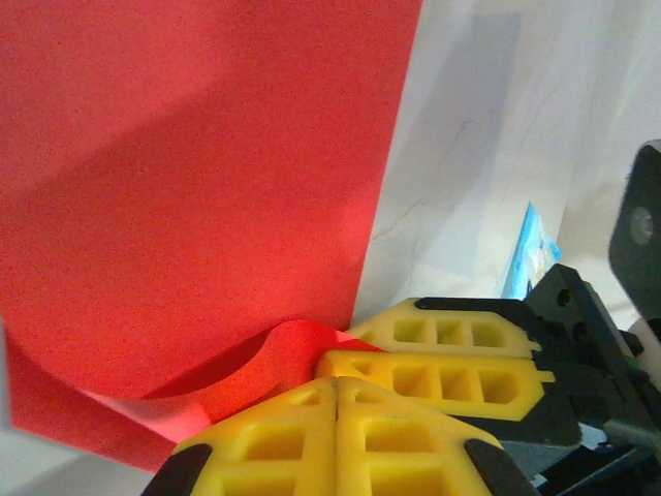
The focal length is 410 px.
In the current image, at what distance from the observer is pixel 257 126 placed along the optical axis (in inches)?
3.61

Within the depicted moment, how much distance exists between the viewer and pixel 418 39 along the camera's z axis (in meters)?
0.139

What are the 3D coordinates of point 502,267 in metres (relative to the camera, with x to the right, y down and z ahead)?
(0.136, 0.016, 0.322)

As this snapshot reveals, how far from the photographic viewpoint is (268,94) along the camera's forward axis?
9.2cm

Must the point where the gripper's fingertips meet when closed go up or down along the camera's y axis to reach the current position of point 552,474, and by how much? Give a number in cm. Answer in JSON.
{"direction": "down", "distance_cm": 3.3}

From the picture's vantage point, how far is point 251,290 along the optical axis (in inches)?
4.03

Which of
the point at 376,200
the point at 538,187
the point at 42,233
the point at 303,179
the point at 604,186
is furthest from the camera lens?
the point at 604,186

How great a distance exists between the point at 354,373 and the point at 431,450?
0.164 feet

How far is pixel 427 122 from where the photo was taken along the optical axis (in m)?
0.158

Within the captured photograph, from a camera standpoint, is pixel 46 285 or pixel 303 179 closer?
pixel 46 285

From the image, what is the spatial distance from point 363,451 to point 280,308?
0.056m

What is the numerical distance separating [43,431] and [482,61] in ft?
0.683

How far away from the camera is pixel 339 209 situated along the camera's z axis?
12.4cm

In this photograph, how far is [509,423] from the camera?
10.1 cm

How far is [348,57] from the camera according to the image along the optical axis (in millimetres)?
111

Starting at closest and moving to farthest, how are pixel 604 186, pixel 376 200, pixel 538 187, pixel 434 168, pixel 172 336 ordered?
pixel 172 336, pixel 376 200, pixel 434 168, pixel 538 187, pixel 604 186

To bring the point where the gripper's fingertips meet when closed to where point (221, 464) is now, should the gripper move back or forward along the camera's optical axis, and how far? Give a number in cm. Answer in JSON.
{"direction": "back", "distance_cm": 3.5}

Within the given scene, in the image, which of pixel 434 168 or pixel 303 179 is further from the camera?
pixel 434 168

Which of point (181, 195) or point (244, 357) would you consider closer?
point (181, 195)

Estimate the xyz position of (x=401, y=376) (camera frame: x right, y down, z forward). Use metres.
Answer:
(0.020, 0.037, 0.118)

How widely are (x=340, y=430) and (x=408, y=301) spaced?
0.078 metres

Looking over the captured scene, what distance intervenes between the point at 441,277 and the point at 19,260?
7.29 inches

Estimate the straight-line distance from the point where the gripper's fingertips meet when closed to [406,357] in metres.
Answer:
0.033

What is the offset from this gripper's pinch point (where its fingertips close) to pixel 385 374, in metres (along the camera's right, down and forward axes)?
(0.014, 0.001, 0.021)

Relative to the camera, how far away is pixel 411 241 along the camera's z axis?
17.2 cm

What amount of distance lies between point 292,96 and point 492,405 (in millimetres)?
93

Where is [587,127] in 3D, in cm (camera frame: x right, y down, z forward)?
(32.5, -15.2, 51.0)
